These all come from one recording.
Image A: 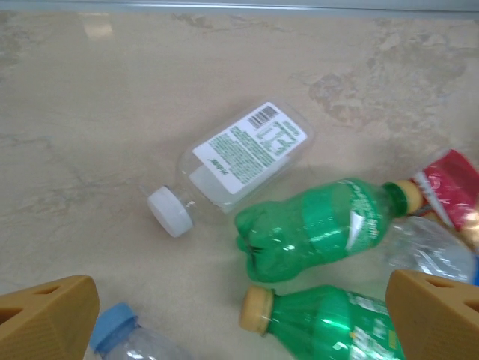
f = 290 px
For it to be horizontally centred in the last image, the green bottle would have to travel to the left.
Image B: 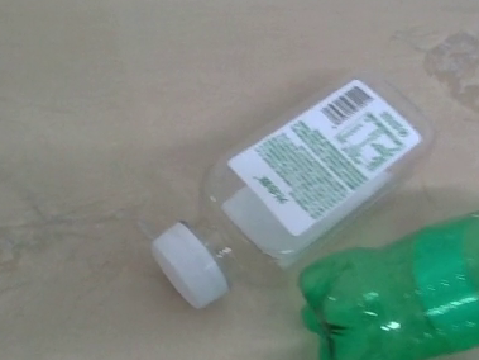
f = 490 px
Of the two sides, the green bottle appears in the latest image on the right.
